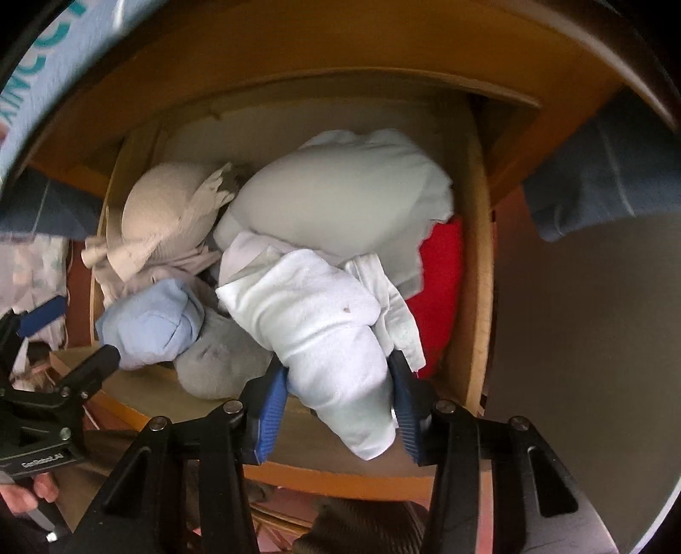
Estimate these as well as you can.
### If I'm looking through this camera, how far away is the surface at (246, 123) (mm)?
224 mm

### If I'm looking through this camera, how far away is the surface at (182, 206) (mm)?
151 mm

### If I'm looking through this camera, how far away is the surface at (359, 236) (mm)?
146 mm

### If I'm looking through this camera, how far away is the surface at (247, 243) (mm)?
156 mm

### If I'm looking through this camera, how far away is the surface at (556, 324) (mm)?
210 mm

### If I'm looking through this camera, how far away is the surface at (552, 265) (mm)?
222 mm

